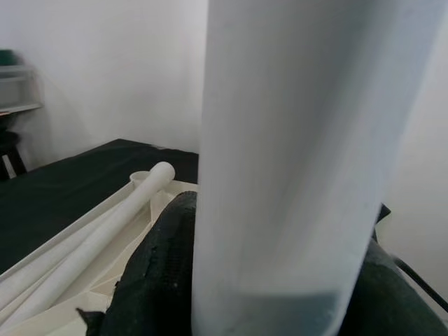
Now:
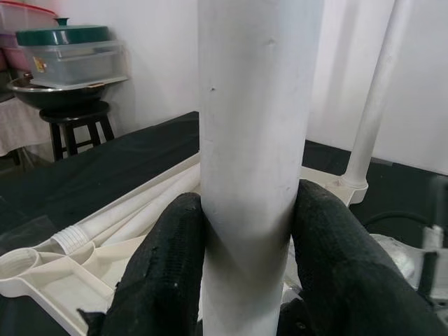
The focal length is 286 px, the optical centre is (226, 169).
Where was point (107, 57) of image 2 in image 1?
[13, 83]
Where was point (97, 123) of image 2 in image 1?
[4, 156]
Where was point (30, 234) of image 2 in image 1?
out of view
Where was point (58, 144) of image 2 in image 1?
out of view
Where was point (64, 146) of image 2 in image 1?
out of view
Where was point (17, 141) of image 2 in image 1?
out of view
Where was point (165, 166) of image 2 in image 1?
[83, 202]
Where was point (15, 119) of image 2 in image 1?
out of view
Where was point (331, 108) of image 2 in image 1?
hidden
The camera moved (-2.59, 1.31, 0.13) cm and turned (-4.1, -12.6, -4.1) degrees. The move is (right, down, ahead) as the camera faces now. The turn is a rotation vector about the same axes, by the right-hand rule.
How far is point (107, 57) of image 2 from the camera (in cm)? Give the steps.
Match in image 1: (13, 83)
Lens distortion: small
Corrected for the turn = (13, 83) rotated by (4.1, 12.6, 4.1) degrees = (101, 61)
Disparity in x = 101 - 107 = -6 px, too small to triangulate
Depth ≈ 102.9 cm
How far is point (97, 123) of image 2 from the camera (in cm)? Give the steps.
Match in image 1: (4, 156)
Lens distortion: small
Corrected for the turn = (4, 156) rotated by (4.1, 12.6, 4.1) degrees = (92, 126)
Disparity in x = 92 - 97 = -5 px, too small to triangulate
Depth ≈ 121.2 cm
